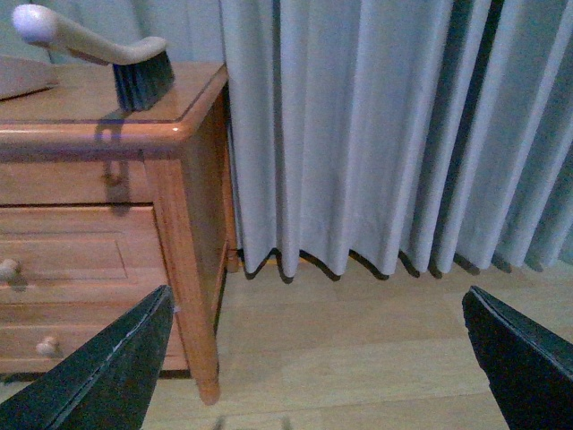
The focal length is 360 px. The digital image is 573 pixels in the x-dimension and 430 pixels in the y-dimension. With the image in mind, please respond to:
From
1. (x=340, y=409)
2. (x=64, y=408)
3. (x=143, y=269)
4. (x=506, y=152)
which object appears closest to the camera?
(x=64, y=408)

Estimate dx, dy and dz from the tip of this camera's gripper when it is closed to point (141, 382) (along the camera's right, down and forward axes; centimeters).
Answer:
(-4.2, 1.6, -1.7)

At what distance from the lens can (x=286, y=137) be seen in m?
0.722

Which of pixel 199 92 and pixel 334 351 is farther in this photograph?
pixel 334 351

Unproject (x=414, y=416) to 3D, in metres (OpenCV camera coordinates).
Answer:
(0.227, 0.350, 0.629)

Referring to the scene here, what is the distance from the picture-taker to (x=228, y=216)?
836mm

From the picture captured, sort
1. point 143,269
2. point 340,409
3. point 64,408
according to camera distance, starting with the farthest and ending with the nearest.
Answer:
point 340,409 → point 143,269 → point 64,408

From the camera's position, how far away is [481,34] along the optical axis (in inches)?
24.48

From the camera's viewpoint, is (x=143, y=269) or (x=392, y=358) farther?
(x=392, y=358)

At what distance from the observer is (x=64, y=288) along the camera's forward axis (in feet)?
1.510

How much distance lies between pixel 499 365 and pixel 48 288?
52.2 cm

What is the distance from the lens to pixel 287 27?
0.620 metres

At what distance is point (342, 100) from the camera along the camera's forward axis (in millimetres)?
723

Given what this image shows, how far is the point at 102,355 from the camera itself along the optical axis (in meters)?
0.072

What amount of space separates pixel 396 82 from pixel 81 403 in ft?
2.513

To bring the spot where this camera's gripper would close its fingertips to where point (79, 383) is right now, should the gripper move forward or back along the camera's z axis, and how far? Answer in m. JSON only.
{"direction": "back", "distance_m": 0.036}

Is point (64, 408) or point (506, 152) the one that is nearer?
point (64, 408)

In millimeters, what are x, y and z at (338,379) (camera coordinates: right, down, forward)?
(102, 312, 691)

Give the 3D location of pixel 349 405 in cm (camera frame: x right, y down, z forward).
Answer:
(11.5, 33.9, 64.5)

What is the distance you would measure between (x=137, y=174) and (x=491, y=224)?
824mm

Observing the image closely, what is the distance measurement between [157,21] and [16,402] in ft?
2.492

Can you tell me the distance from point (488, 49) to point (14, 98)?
31.17 inches

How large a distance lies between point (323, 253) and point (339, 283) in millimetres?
87

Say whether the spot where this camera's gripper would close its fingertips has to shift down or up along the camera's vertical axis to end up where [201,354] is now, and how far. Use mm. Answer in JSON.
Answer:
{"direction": "down", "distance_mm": 181}

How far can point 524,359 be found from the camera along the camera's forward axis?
0.078m

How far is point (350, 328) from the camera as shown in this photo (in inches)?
31.54

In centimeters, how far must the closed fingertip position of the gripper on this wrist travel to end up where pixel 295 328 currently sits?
73.6
